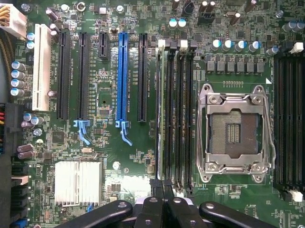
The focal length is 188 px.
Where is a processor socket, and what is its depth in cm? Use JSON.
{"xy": [233, 131], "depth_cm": 19.5}
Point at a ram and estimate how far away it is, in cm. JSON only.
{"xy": [162, 109], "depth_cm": 19.4}
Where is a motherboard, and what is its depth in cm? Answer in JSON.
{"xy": [110, 157], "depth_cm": 19.5}
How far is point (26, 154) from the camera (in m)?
0.187
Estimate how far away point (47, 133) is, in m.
0.195
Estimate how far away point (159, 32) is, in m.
0.200
